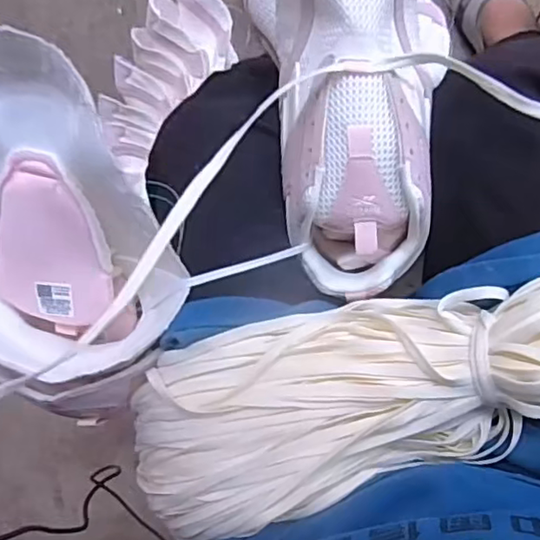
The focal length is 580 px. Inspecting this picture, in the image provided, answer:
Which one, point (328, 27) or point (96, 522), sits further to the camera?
point (96, 522)

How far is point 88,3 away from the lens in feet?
2.926

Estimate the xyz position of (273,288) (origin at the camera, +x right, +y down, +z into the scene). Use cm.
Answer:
(0.8, 2.3, 56.9)

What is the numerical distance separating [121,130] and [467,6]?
0.457 metres

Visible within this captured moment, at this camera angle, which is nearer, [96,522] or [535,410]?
[535,410]

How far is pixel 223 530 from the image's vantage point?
0.398 m

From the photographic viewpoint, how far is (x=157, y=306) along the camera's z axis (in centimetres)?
46.2

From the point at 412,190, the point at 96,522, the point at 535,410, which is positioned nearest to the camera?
the point at 535,410

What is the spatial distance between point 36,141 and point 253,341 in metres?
0.187

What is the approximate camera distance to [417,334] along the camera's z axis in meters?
0.381

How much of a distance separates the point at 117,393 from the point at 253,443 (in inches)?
4.99

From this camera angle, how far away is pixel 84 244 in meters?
0.449

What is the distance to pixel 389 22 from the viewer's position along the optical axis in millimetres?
421

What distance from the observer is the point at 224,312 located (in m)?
0.430

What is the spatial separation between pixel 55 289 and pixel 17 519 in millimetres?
534

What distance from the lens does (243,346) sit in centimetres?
41.0

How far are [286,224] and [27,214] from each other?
0.173m

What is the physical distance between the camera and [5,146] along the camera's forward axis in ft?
1.421

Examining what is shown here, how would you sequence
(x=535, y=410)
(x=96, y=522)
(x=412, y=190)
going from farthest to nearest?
(x=96, y=522)
(x=412, y=190)
(x=535, y=410)

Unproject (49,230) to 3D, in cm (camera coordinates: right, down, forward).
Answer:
(-14.5, -1.9, 44.6)

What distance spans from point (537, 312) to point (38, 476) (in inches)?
29.12

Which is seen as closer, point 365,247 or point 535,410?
point 535,410

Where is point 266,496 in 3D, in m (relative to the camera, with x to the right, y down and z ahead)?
(-0.003, 0.158, 0.385)
